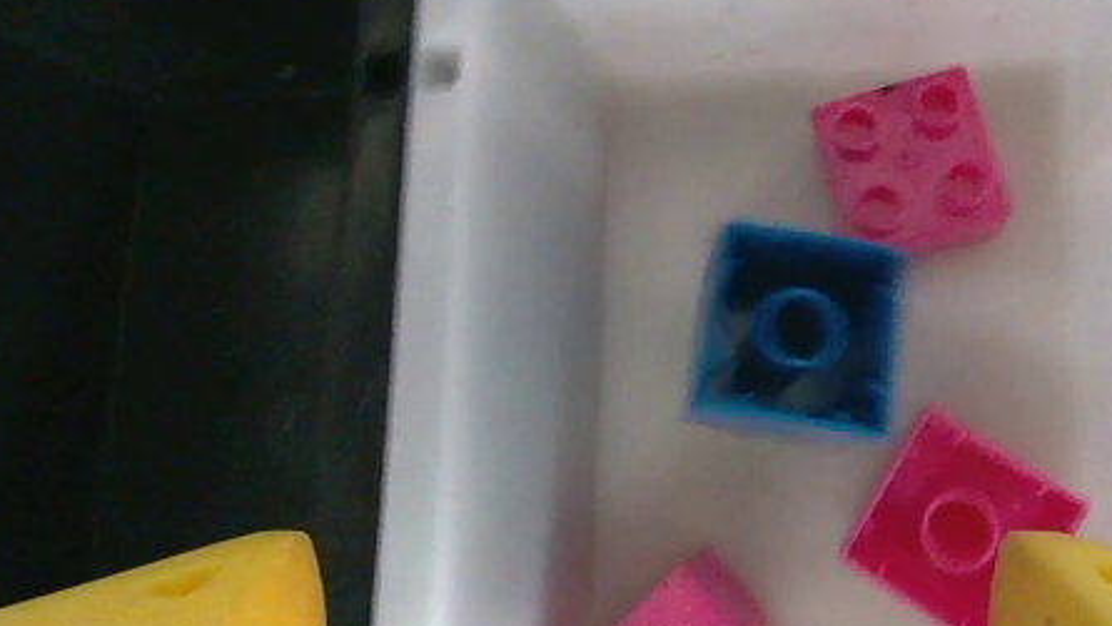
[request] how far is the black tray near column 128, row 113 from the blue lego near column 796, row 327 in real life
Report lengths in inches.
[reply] roughly 6.8 in
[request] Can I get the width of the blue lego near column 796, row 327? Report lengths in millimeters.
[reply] roughly 35 mm
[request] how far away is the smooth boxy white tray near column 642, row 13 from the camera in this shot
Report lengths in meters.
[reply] roughly 0.189 m
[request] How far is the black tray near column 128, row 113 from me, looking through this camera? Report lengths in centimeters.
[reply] roughly 23.8 cm
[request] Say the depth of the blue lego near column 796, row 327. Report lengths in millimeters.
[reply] roughly 177 mm
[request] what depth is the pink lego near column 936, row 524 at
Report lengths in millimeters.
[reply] roughly 174 mm
